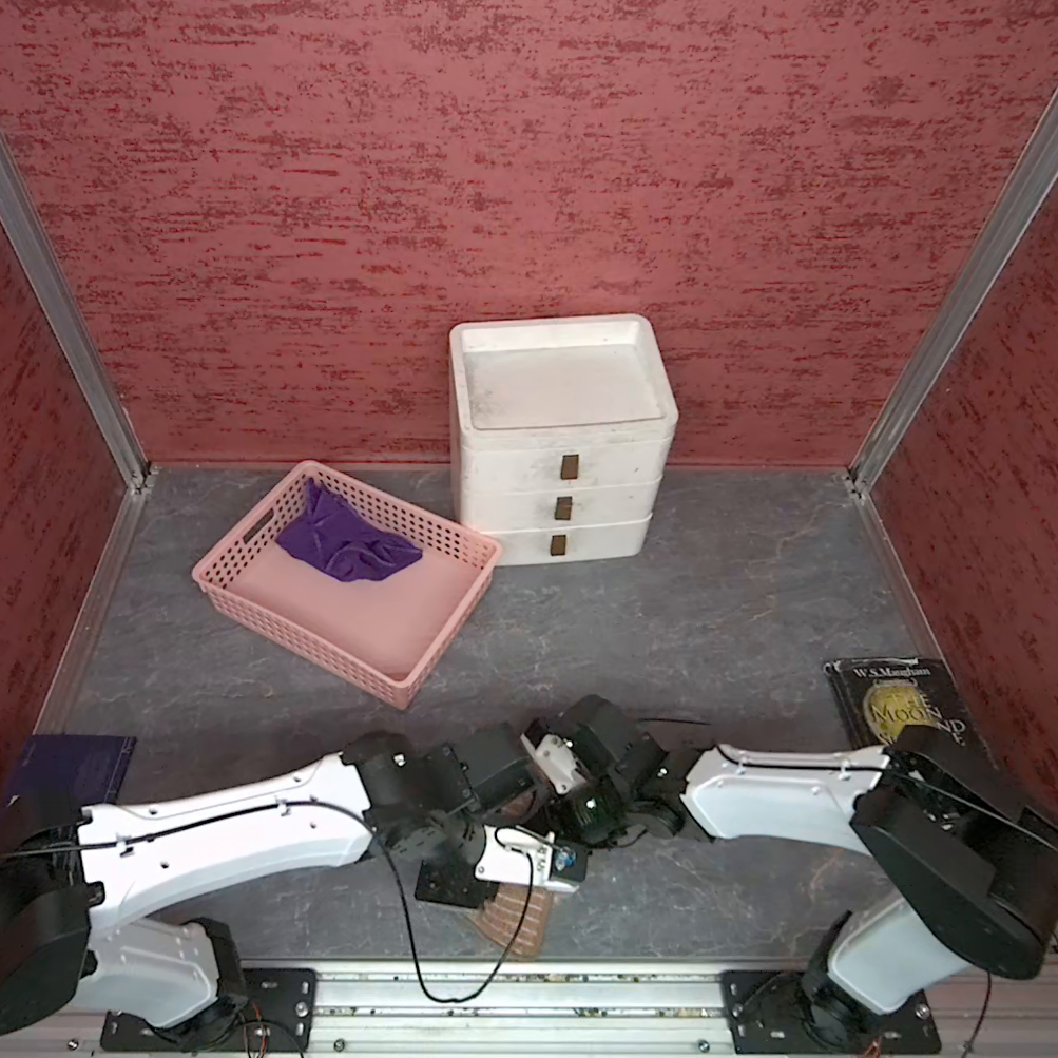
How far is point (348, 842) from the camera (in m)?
0.512
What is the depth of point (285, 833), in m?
0.489
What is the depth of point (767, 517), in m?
1.184
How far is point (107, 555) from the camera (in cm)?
118.7
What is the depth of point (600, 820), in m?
0.754
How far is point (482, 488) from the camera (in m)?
0.986
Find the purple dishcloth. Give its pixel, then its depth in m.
(332, 537), 1.100 m
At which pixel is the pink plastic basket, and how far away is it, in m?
(387, 635), 1.039 m
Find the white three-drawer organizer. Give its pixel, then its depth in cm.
(557, 475), 97.8 cm
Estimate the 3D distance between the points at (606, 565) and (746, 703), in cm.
26.8
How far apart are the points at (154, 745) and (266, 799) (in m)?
0.510
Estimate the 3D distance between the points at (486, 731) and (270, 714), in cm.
44.4
